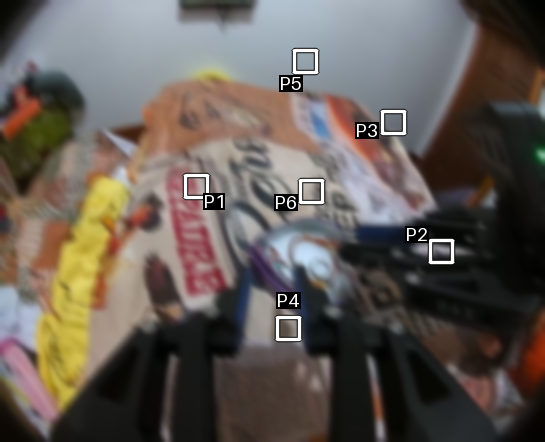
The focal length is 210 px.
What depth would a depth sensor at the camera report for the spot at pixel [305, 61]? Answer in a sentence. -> As far as I can tell, the spot at pixel [305, 61] is 40.6 in from the camera.
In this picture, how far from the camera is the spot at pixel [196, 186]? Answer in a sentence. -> The camera is separated from the spot at pixel [196, 186] by 9.6 in.
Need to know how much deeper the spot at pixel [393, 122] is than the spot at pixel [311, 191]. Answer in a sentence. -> Subtracting the depth of the spot at pixel [311, 191] from that of the spot at pixel [393, 122] gives 48.2 in.
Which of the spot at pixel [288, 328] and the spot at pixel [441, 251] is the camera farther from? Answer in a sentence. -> Of the spot at pixel [288, 328] and the spot at pixel [441, 251], the one sitting further away is the spot at pixel [441, 251].
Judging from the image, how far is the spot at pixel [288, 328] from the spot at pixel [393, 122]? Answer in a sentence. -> The distance of the spot at pixel [288, 328] from the spot at pixel [393, 122] is about 77.3 in.
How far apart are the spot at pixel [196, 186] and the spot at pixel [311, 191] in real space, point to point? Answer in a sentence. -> The distance of the spot at pixel [196, 186] from the spot at pixel [311, 191] is about 6.0 in.
